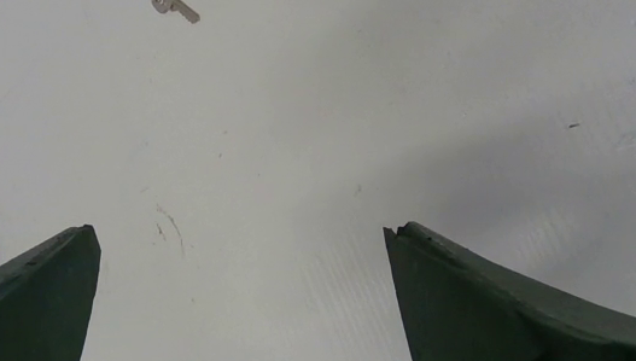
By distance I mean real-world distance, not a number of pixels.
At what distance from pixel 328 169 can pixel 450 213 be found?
0.076 m

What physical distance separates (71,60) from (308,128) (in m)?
0.264

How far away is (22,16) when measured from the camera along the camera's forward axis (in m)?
0.493

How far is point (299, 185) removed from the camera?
1.097 feet

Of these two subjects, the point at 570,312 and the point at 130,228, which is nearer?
the point at 570,312

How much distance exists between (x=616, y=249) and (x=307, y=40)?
197 mm

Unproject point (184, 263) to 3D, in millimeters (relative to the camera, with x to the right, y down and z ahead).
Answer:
(-103, 64, 389)

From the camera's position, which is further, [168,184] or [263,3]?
[168,184]

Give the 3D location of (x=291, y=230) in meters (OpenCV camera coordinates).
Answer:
(-0.018, 0.032, 0.340)

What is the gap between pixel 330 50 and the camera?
12.59 inches

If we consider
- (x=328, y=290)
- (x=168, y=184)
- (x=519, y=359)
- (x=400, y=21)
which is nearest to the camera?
(x=519, y=359)

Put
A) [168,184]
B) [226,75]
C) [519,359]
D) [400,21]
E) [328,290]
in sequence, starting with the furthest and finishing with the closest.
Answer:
[168,184] > [226,75] > [328,290] > [400,21] > [519,359]

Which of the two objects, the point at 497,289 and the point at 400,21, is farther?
the point at 400,21

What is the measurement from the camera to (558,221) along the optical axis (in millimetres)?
264

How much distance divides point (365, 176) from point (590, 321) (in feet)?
0.757

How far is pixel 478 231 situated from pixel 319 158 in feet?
0.331

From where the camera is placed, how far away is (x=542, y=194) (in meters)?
0.267

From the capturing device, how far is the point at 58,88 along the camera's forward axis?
0.465m

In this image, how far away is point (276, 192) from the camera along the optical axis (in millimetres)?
344

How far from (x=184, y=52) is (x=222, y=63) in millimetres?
40

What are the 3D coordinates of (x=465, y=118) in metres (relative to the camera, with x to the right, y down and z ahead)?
(0.075, -0.032, 0.283)

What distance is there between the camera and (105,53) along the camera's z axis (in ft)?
1.405

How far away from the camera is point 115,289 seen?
43.2 cm
